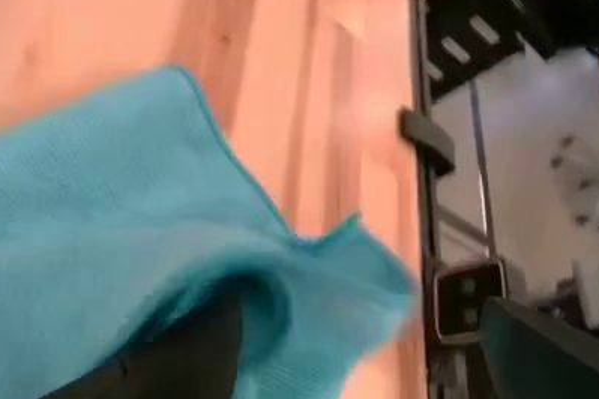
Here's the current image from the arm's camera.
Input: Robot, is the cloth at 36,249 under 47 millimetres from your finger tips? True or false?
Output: false
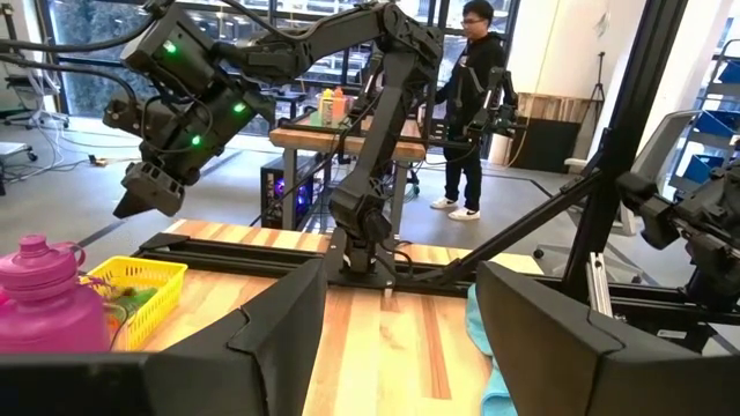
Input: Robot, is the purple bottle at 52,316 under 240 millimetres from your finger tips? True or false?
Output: false
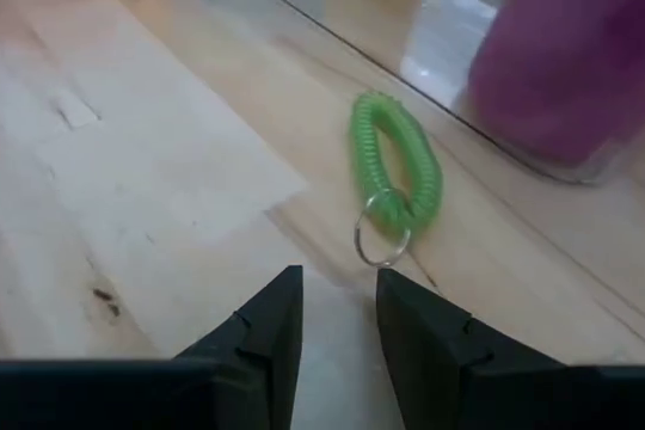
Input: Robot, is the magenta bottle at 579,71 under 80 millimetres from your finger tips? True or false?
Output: false
